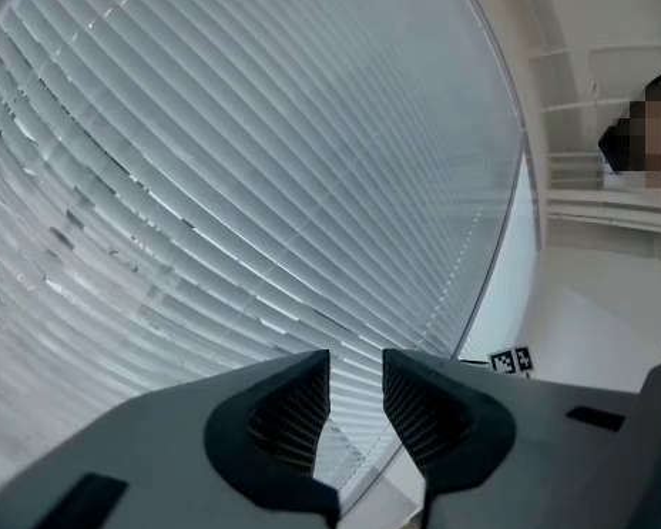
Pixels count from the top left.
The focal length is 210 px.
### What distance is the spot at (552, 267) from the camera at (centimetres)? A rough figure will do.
around 122 cm

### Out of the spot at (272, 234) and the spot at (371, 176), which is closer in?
the spot at (272, 234)

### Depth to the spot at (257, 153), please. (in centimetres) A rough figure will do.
around 19 cm

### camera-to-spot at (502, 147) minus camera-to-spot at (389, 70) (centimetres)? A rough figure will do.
around 26 cm

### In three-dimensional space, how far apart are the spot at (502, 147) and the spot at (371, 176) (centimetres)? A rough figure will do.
around 61 cm

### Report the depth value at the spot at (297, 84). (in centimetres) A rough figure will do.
around 19 cm

